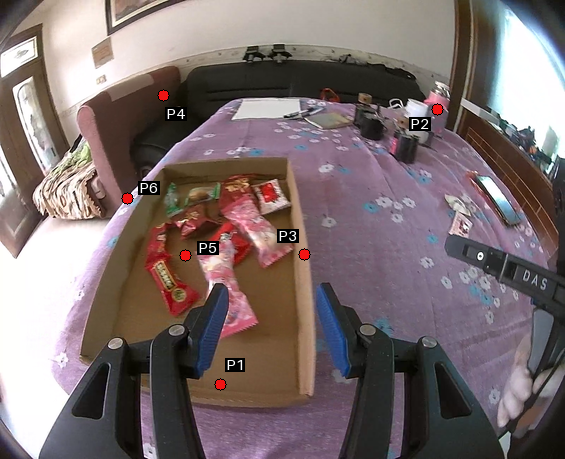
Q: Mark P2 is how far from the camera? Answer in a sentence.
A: From where the picture was taken, mark P2 is about 34.9 centimetres away.
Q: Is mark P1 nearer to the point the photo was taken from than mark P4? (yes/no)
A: yes
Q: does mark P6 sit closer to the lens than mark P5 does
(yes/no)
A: no
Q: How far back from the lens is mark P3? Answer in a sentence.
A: The depth of mark P3 is 19.3 centimetres.
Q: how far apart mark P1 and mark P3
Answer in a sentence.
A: Mark P3 lies at a distance from mark P1 of about 13.5 centimetres.
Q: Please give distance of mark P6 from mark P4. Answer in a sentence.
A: The distance of mark P6 from mark P4 is about 139.9 centimetres.
